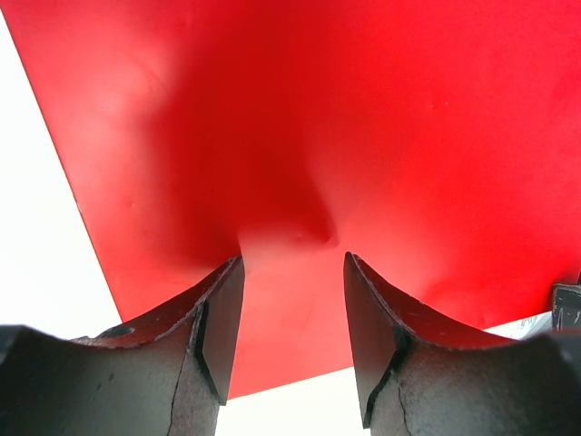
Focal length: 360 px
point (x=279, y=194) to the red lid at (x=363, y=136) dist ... 4.2 cm
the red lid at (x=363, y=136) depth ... 14.7 cm
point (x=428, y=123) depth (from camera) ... 15.1 cm
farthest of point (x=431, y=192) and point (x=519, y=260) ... point (x=519, y=260)
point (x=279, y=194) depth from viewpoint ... 14.9 cm
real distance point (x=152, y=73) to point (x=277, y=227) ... 7.6 cm
